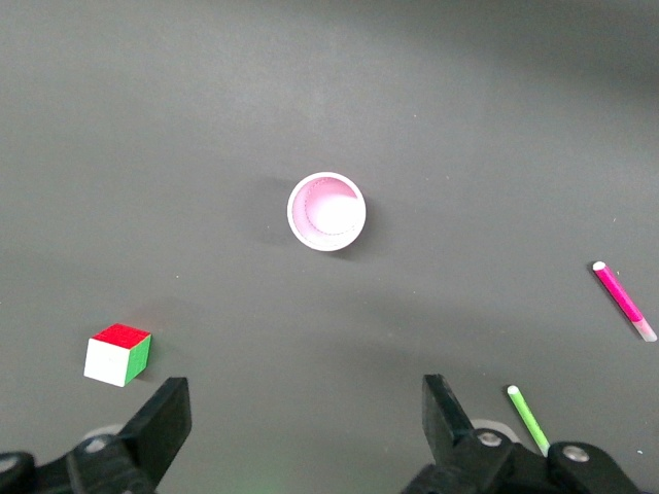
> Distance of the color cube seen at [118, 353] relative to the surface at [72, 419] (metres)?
~0.207 metres
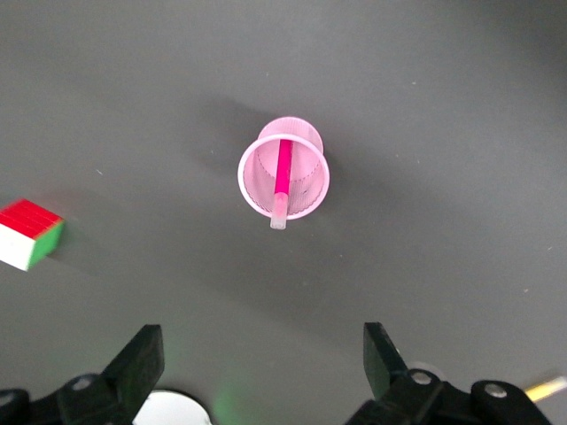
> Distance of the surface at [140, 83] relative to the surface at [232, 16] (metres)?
~0.132 metres
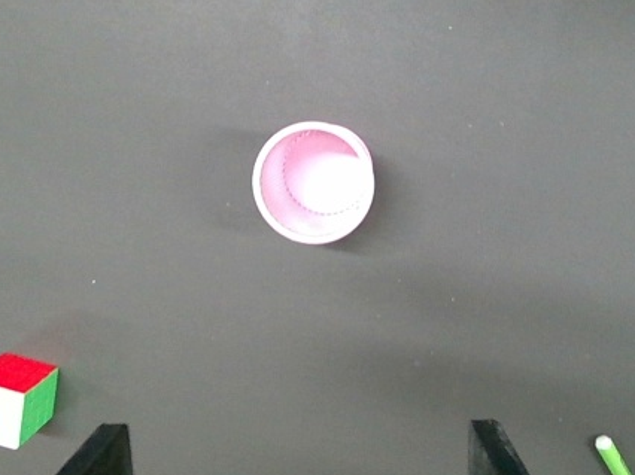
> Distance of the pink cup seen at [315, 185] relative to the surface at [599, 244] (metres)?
~0.260 metres
